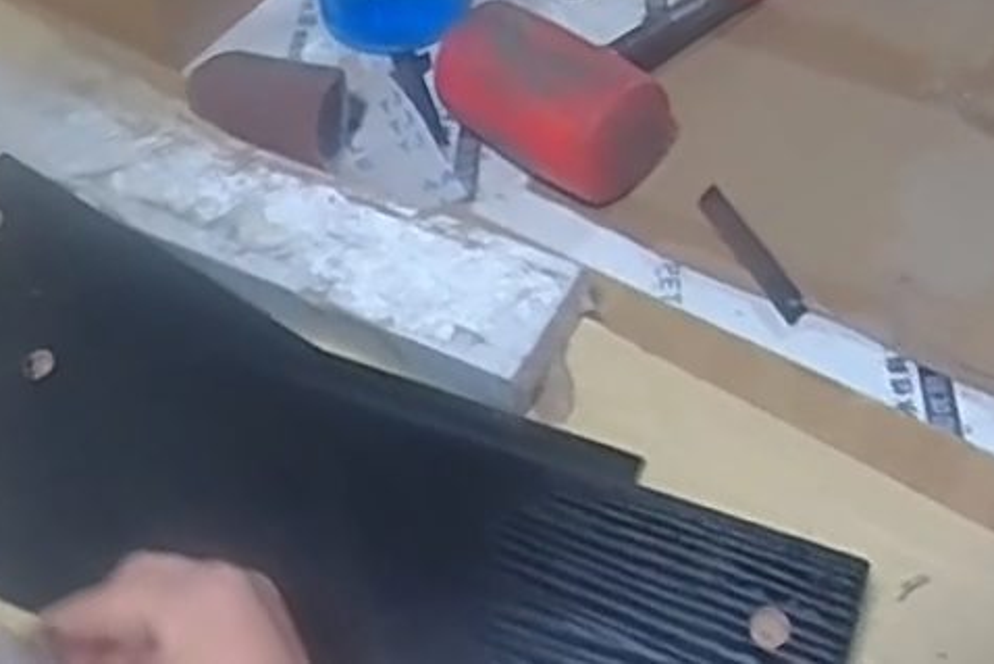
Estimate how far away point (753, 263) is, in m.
0.657
